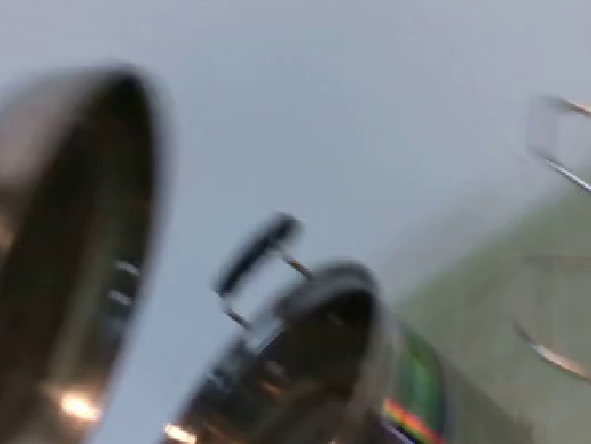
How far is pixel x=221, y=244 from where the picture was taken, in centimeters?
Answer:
79.8
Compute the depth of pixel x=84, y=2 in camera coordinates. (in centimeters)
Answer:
66.3
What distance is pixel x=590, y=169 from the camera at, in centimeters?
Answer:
69.6
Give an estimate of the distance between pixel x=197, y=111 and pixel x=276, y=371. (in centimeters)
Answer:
20.8
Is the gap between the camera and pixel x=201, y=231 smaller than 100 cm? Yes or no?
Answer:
yes
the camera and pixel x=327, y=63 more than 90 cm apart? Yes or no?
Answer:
no
